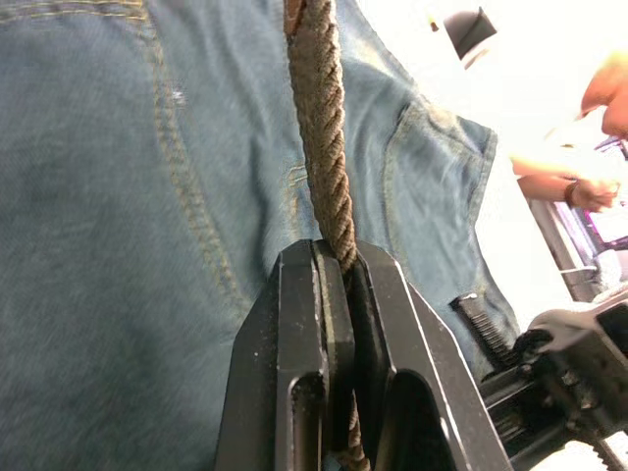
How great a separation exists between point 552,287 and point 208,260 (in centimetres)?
48.3

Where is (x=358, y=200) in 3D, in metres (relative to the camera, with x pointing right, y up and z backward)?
(0.027, 0.018, -0.221)

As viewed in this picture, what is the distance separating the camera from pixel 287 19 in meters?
0.076

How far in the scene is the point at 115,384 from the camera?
3.93 inches

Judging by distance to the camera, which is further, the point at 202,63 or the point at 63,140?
the point at 202,63

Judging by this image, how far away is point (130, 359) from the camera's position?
4.12 inches

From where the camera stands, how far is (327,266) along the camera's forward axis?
0.248ft

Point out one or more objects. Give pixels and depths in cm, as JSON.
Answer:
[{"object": "braid", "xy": [324, 147], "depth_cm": 7.7}]

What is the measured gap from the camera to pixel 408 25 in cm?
44.8

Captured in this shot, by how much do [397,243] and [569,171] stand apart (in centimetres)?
79.8

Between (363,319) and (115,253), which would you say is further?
(115,253)

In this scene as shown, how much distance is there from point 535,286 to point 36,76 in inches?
18.24

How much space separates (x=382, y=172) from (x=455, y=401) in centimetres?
20.3

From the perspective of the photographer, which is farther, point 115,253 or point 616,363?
point 616,363

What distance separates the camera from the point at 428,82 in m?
0.415

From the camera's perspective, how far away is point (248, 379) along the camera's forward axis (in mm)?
57

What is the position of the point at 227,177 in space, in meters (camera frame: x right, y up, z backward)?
(-0.034, 0.022, -0.156)

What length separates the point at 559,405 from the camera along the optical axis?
15.6 cm
